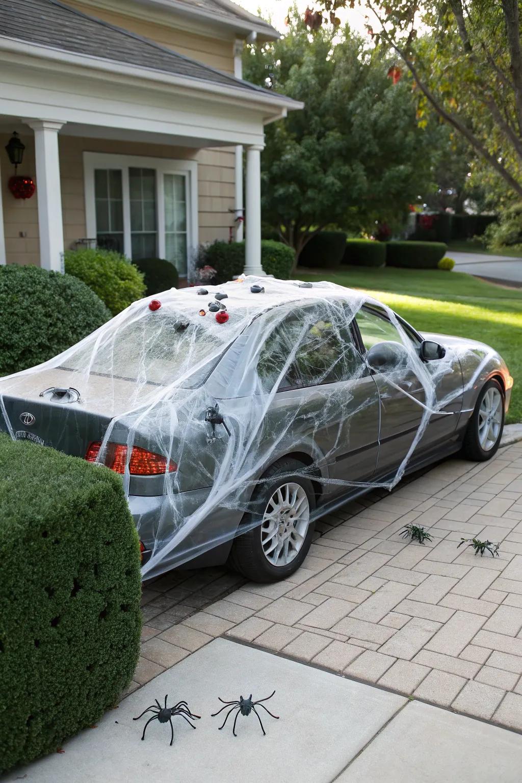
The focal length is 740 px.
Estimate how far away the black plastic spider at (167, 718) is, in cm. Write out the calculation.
Edge pixels: (141, 740), (186, 702)
Actual size ≈ 24.9 cm
Size in pixels = √((186 − 141)² + (740 − 702)²) = 59 px
Depth = focal length × actual size / size in pixels = 740 × 24.9 / 59 = 312.3 cm
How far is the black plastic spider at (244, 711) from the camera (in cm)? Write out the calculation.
Edge pixels: (218, 727), (278, 719)
Actual size ≈ 25.3 cm
Size in pixels = √((278 − 218)² + (727 − 719)²) = 61 px
Depth = focal length × actual size / size in pixels = 740 × 25.3 / 61 = 306.9 cm
